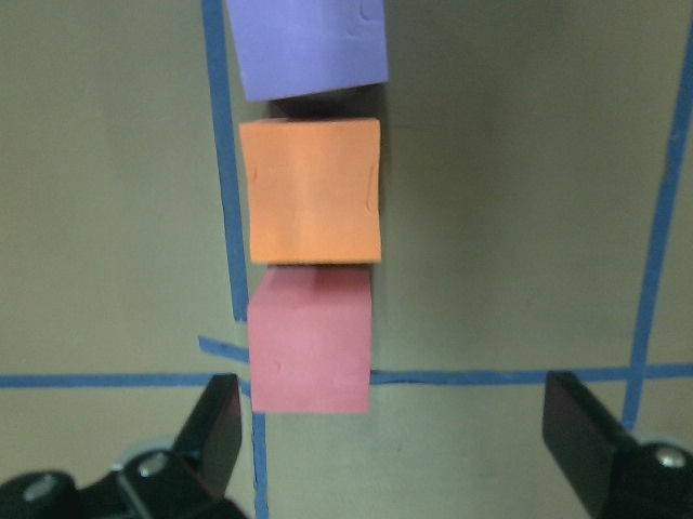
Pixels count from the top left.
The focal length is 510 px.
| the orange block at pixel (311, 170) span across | 2 inches |
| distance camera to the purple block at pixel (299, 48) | 8 inches |
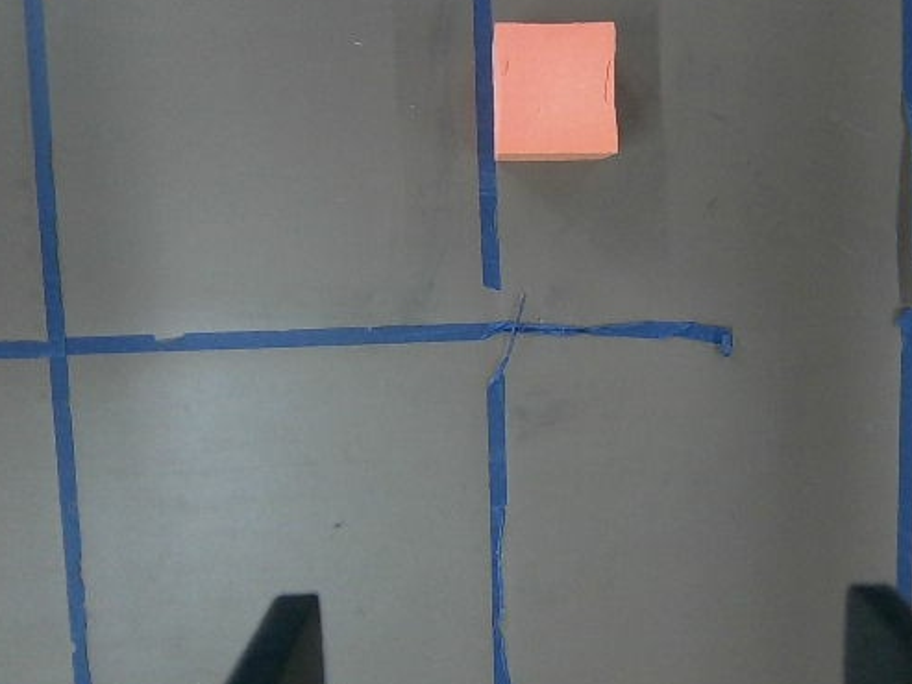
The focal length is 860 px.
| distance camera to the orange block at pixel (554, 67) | 16 inches |
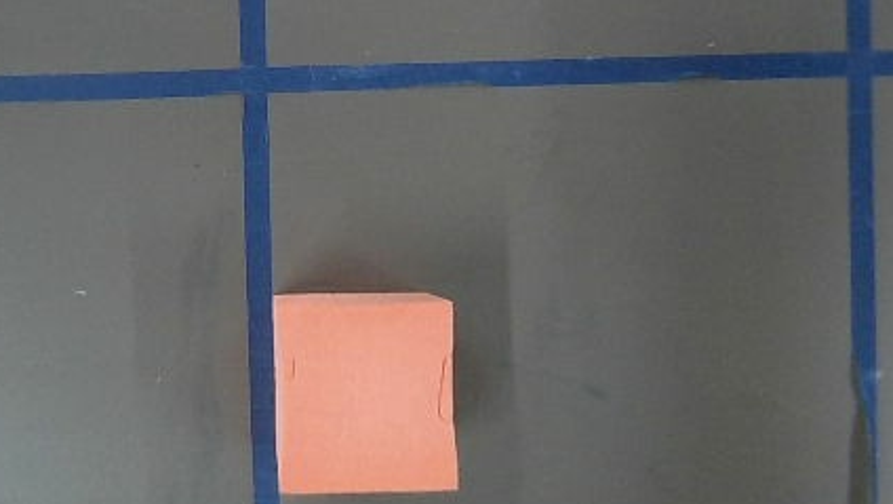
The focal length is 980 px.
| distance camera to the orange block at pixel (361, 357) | 13 inches |
